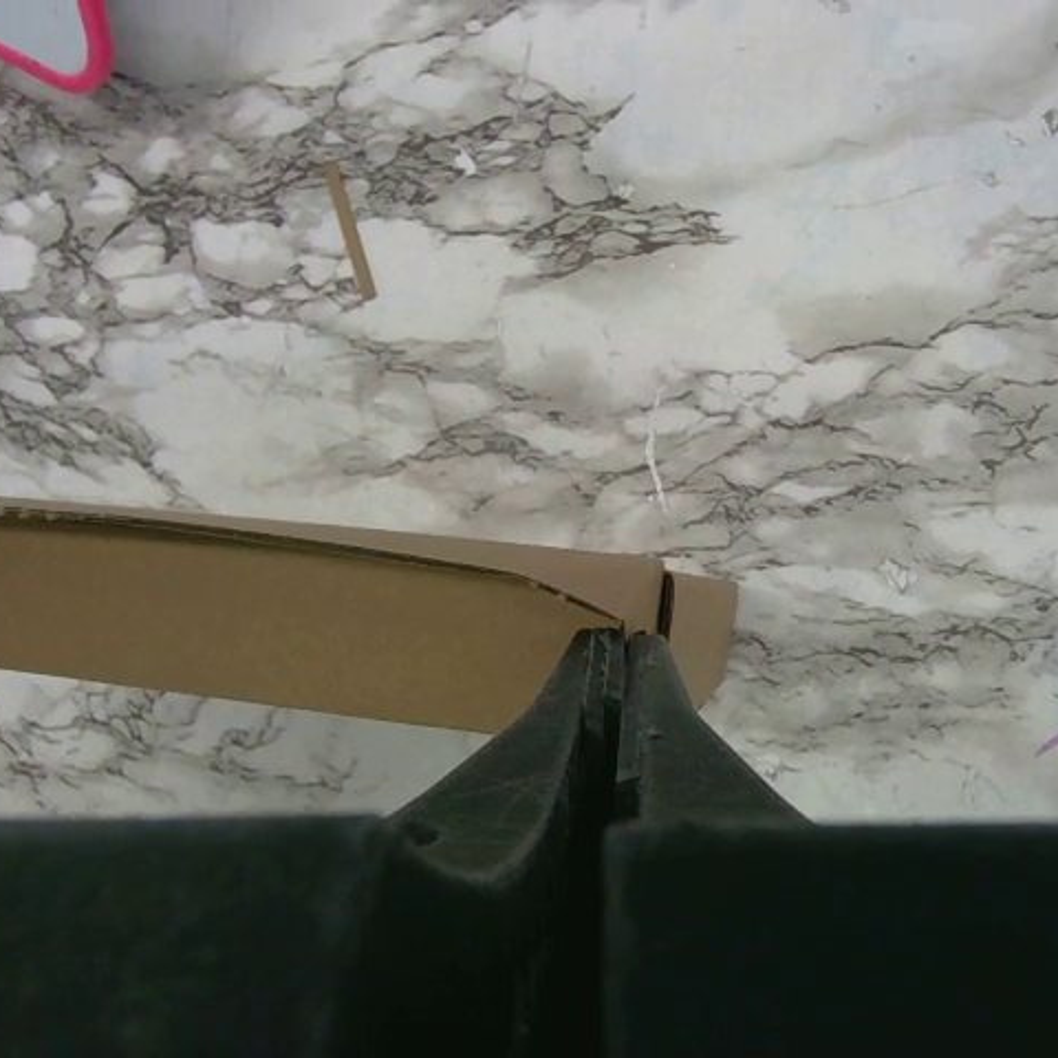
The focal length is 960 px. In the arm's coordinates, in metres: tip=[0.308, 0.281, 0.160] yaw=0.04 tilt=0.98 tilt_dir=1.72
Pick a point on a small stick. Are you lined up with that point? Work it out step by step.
Small stick: at (336, 177)
Spot straight below the gripper: (722, 644)
Error right in the image ≈ -0.129 m
Error up in the image ≈ 0.157 m
Image right, in the arm's axes = (cos(yaw), sin(yaw)) = (cos(0.04), sin(0.04)) = (0.999, 0.040)
Image up, in the arm's axes = (-sin(yaw), cos(yaw)) = (-0.040, 0.999)
Move = error right · image right + error up · image up = -0.129 · (0.999, 0.040) + 0.157 · (-0.040, 0.999) = (-0.135, 0.152) m
New position = tip + move = (0.308, 0.281) + (-0.135, 0.152) = (0.173, 0.433) m
Distance to move = √((-0.135)² + 0.152²) = 0.203 m
Lined up (within 0.02 m)? 0.203 ≥ 0.02, so no
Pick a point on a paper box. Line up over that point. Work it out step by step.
Paper box: at (329, 618)
Spot straight below the gripper: (722, 644)
Error right in the image ≈ -0.058 m
Error up in the image ≈ 0.007 m
Image right, in the arm's axes = (cos(yaw), sin(yaw)) = (cos(0.04), sin(0.04)) = (0.999, 0.040)
Image up, in the arm's axes = (-sin(yaw), cos(yaw)) = (-0.040, 0.999)
Move = error right · image right + error up · image up = -0.058 · (0.999, 0.040) + 0.007 · (-0.040, 0.999) = (-0.058, 0.005) m
New position = tip + move = (0.308, 0.281) + (-0.058, 0.005) = (0.250, 0.286) m
Distance to move = √((-0.058)² + 0.005²) = 0.058 m
Already lined up (within 0.02 m)? 0.058 ≥ 0.02, so no
